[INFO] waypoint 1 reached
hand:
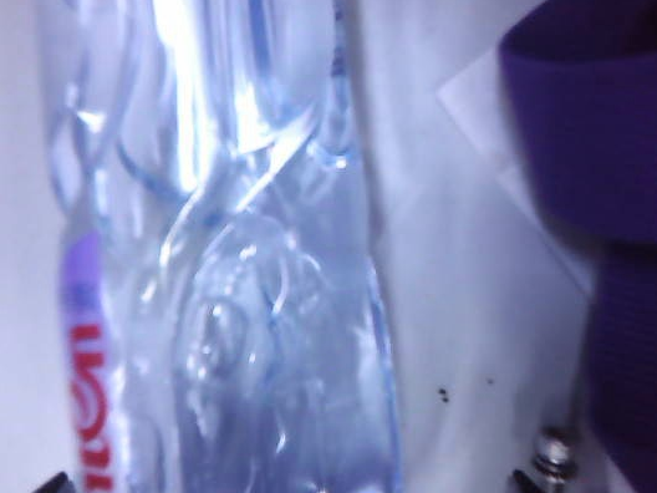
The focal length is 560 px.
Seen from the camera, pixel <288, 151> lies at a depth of 0.14 metres.
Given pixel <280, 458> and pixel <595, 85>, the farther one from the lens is pixel <280, 458>.
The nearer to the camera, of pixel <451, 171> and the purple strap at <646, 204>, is the purple strap at <646, 204>.
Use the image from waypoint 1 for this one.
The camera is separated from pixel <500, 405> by 0.13 metres.
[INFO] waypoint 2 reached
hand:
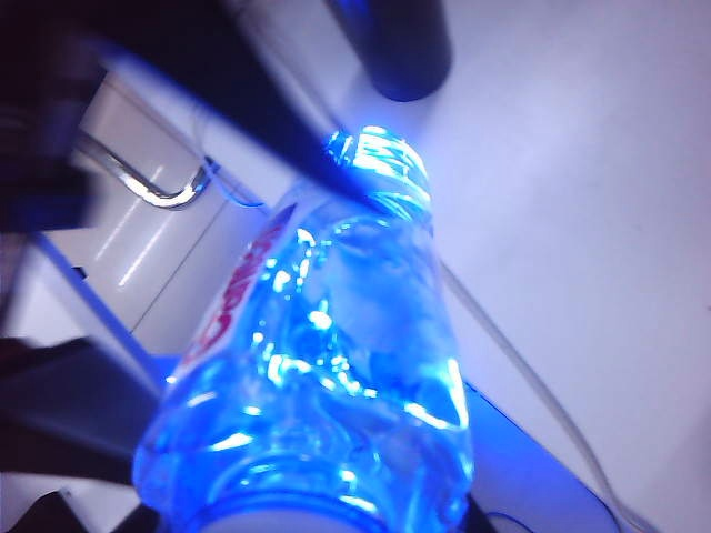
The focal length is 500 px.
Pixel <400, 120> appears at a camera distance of 0.38 metres.
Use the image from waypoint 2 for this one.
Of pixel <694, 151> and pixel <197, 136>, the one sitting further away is pixel <197, 136>.
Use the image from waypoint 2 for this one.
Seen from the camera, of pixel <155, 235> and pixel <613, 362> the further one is pixel <155, 235>.
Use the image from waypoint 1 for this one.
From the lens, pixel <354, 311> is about 0.14 metres away.
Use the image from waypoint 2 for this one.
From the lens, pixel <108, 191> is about 1.30 metres away.
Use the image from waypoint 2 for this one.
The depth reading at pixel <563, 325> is 0.34 metres.
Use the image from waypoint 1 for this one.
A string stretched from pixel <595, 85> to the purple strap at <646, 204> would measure 0.02 metres.
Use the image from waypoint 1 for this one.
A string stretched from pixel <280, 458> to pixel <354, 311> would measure 0.04 metres.
